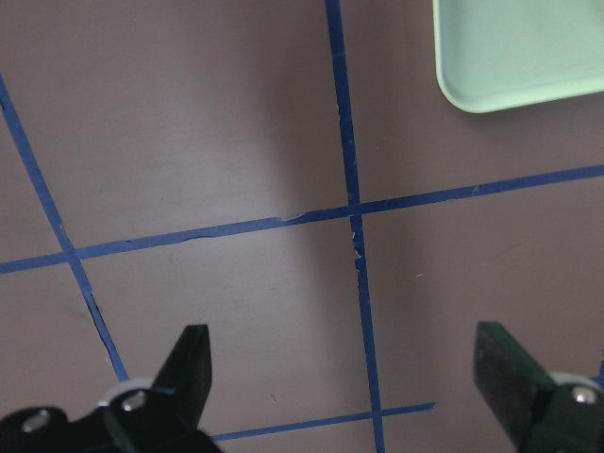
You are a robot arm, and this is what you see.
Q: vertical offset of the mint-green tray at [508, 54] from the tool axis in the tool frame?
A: 127mm up
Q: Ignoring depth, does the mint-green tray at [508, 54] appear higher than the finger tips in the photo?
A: yep
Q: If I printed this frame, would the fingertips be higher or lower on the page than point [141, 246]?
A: lower
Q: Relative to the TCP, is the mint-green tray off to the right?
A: yep
